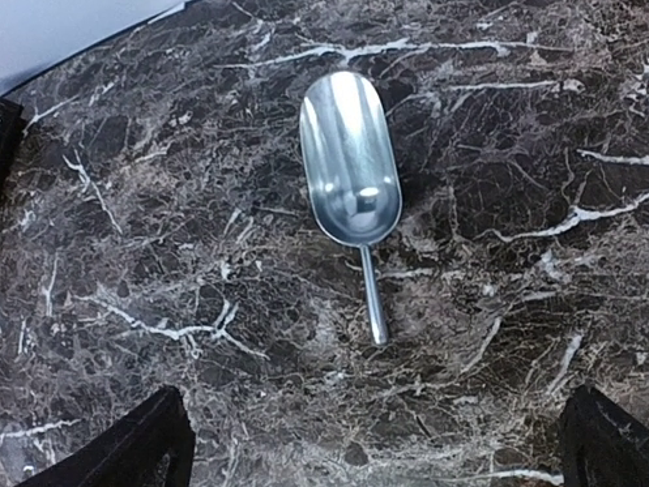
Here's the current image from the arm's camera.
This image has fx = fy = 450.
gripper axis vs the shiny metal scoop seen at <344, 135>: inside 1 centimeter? no
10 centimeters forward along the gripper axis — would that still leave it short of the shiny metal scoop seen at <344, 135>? yes
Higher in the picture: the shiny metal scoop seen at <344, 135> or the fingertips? the shiny metal scoop seen at <344, 135>
